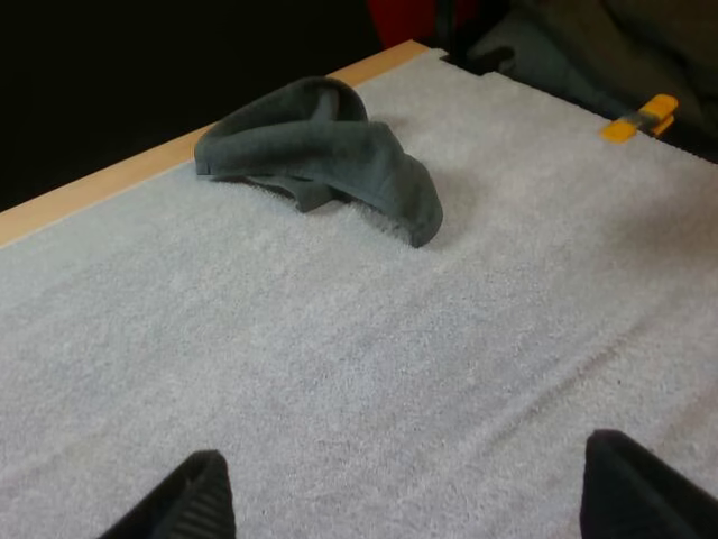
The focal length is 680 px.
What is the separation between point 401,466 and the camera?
1.183ft

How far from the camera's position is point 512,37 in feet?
2.298

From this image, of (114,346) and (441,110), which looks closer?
(114,346)

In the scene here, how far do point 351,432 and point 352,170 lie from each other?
0.198 m

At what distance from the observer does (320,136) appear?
0.494m

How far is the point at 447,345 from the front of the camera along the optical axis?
16.37 inches

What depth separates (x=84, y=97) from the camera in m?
0.586

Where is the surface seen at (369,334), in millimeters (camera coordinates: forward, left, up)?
(425, 2, -33)

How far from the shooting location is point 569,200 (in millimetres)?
509

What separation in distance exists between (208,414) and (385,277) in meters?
0.146

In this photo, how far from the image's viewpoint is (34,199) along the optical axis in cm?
52.8

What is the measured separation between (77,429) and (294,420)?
120 mm

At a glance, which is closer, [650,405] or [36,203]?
[650,405]

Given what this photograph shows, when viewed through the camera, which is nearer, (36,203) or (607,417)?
(607,417)

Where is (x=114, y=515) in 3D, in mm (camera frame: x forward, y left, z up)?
(346, 129, -118)

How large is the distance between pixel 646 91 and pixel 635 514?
2.149 feet

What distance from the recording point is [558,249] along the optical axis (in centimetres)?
47.0

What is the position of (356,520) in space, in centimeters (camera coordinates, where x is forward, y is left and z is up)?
(34.1, 0.8, -11.9)

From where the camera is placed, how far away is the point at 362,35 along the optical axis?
70.3cm

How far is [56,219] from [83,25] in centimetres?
17.2

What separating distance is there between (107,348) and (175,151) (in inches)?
8.41
